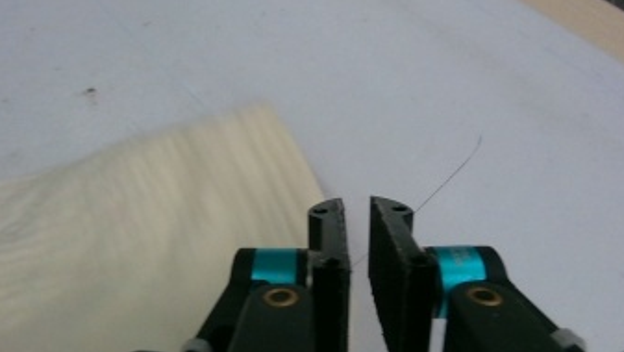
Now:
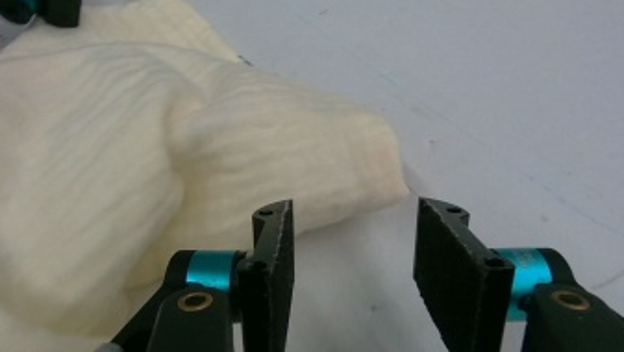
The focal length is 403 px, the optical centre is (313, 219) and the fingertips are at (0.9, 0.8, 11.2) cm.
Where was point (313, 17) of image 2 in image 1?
[137, 29]
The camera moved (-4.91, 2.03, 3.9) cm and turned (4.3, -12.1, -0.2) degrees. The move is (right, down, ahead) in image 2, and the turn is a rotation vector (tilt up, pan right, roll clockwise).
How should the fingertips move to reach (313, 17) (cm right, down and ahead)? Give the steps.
Match in image 1: (137, 29)
Lens distortion: small
Corrected for the turn = (137, 29) rotated by (-4.3, 12.1, 0.2) degrees = (235, 75)
Shift in x = 235 - 313 = -78 px
Pixels from centre = 235 - 313 = -78 px
Depth = (focal length * move right - pixels from centre * move ahead) / shift = (403 * (-4.91) - (-78) * 3.9) / (-78) = (-1978.73 - (-304.2)) / (-78) = -1674.53 / (-78) = 21.5 cm
Right of the camera = (x - centre x) * depth / focal length = (313 - 313) * 21.5 / 403 = 0.0 cm
Down from the camera = (y - centre y) * depth / focal length = (17 - 219) * 21.5 / 403 = -10.8 cm
From the fingertips = (right, down, depth) - fingertips = (0.0, -10.8, 21.5) - (0.9, 0.8, 11.2) = (-0.9, -11.6, 10.3) cm
Between the fingers? no
